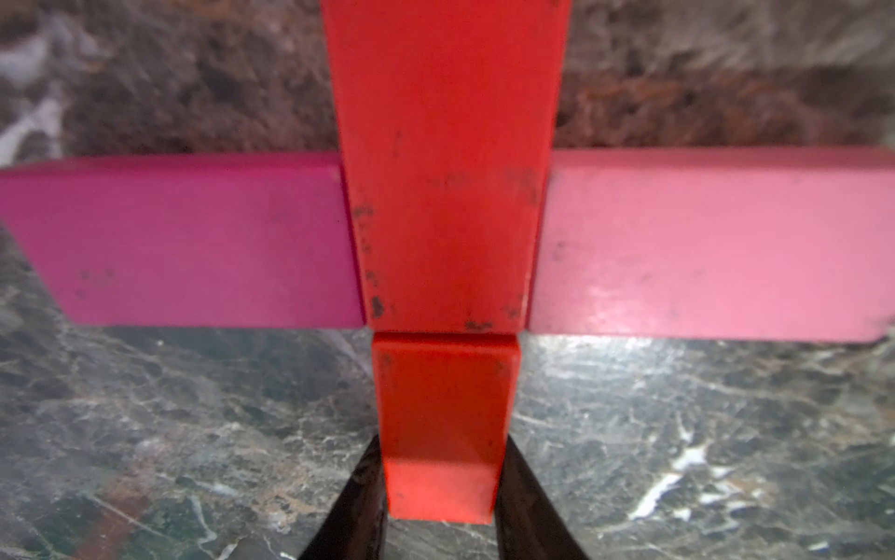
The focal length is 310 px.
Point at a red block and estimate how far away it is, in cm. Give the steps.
Position in the image: (445, 378)
Endpoints: (380, 427), (507, 429)
Size in the image = √((507 - 380)² + (429 - 427)²) = 127 px
Physical size ≈ 2.8 cm
Distance from the camera = focal length × physical size / size in the image = 310 × 2.8 / 127 = 6.8 cm
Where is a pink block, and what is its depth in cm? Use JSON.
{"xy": [694, 243], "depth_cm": 4.8}
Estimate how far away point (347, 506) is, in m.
0.067
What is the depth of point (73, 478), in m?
0.118
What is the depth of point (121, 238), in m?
0.054
